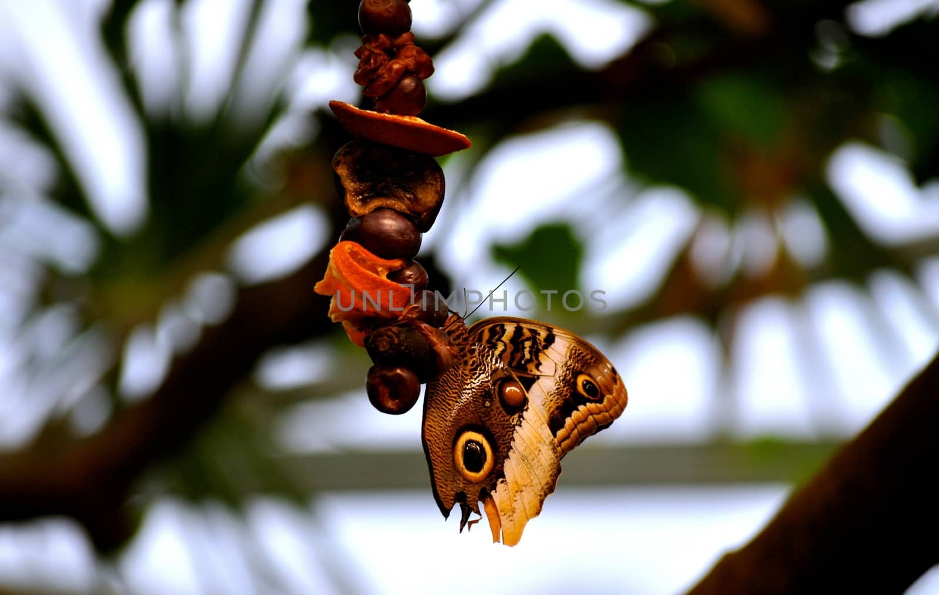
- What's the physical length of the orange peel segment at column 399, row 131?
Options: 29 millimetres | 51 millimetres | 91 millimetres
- 51 millimetres
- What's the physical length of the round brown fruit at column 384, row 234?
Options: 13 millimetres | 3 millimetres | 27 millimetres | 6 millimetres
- 27 millimetres
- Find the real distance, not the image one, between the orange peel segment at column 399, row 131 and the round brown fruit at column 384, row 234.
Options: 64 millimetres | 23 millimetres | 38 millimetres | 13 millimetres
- 38 millimetres
